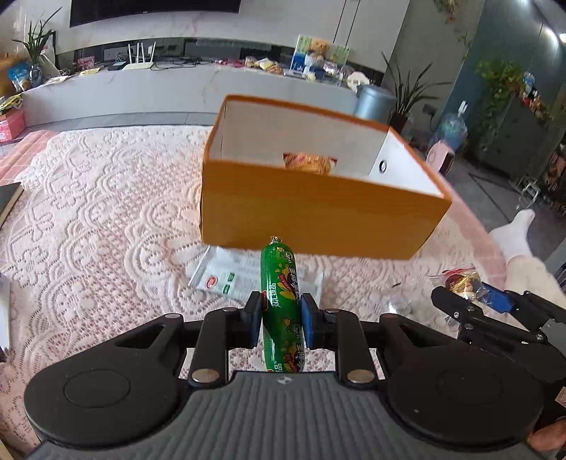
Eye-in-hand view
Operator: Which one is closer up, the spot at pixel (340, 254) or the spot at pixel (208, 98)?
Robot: the spot at pixel (340, 254)
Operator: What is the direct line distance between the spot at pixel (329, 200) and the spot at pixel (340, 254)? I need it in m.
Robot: 0.094m
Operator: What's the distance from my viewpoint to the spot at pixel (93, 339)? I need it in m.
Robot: 0.191m
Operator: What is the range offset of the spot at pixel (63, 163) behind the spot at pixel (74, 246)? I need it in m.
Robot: 0.095m
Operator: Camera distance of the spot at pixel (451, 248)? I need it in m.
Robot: 0.405m
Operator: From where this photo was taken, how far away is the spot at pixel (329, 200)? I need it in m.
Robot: 0.262m
